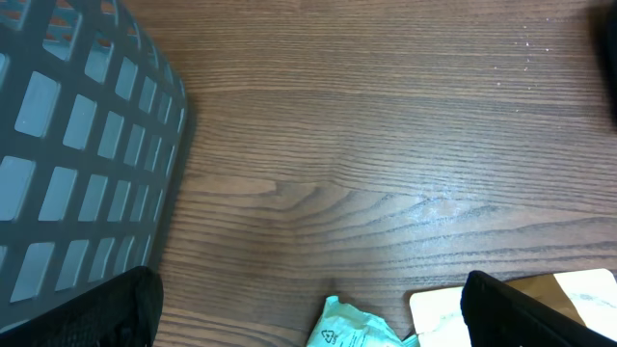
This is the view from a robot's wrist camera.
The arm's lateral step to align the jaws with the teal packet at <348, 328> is 3.0 cm right.
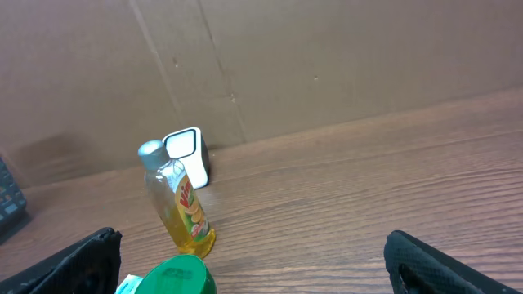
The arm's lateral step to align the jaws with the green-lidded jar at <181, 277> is 6.8 cm left.
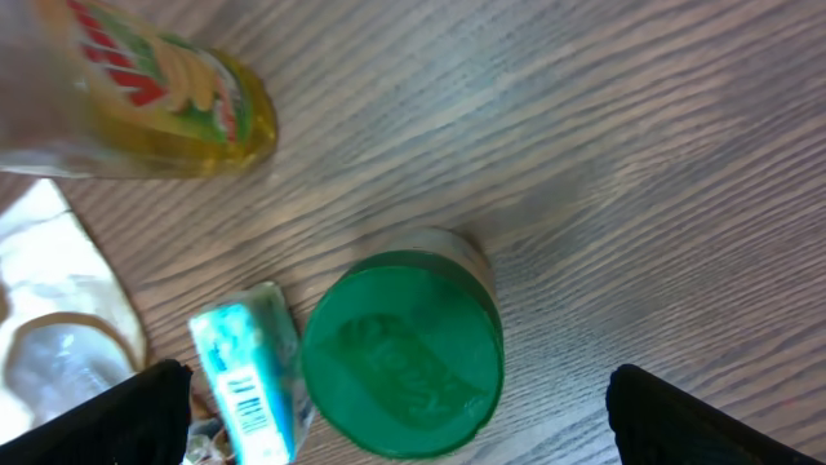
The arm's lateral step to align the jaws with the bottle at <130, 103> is 8.3 cm left.
